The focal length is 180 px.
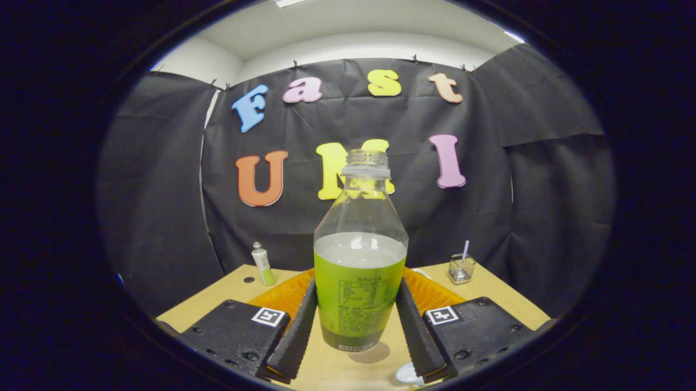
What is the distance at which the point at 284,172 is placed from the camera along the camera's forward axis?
0.782 m

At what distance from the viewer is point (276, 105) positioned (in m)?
0.787

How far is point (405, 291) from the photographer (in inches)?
3.86

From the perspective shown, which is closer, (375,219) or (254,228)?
(375,219)

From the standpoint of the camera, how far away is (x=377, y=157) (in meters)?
0.104

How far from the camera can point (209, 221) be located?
76.9 centimetres

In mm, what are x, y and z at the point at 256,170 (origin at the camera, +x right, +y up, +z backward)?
(-493, 168, -786)

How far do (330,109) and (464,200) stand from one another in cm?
84.3

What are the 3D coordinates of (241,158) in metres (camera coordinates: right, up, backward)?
(-0.610, 0.251, -0.789)

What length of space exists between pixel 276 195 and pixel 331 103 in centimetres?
60.5

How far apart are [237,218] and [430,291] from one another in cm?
95.6

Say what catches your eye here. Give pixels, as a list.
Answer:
- cap (410, 373)
- light wooden table (223, 296)

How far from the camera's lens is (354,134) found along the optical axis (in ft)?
2.539

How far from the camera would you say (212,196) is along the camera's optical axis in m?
0.760

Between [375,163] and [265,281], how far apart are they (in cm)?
70.1

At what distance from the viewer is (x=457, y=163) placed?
722 millimetres

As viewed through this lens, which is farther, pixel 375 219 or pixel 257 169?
pixel 257 169
